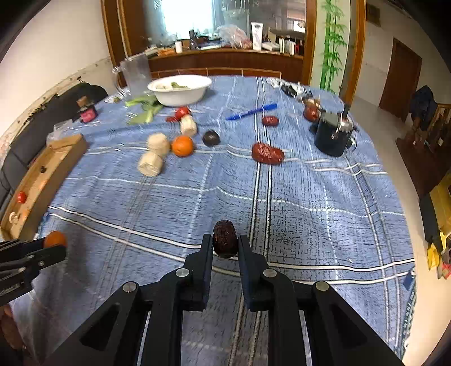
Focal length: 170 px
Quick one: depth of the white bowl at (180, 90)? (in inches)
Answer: 11.9 in.
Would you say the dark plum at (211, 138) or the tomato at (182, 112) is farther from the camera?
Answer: The tomato.
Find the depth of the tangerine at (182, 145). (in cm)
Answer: 23.3 cm.
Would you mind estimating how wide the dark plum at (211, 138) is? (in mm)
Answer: 28 mm.
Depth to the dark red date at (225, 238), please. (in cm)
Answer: 11.8 cm.
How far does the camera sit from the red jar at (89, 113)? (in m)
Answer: 0.388 m.
